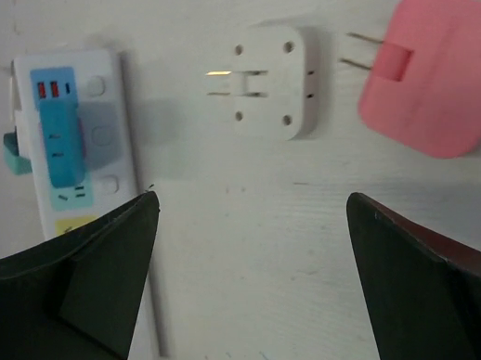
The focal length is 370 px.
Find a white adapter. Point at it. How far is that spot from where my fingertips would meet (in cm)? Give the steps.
Where the fingertips would meet: at (251, 202), depth ≈ 14.9 cm
White adapter: at (269, 82), depth ≈ 20.9 cm
Forward = object depth - fingertip depth = 20.9 - 14.9 = 6.0 cm
Right of the fingertips ≈ 1.0 cm
Down from the fingertips ≈ -6.1 cm
Distance = √(forward² + right² + down²) = √(6.0² + 1.0² + (-6.1)²) = 8.6 cm
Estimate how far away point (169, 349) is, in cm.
34.8
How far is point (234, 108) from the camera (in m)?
0.229
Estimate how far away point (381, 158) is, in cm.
19.1
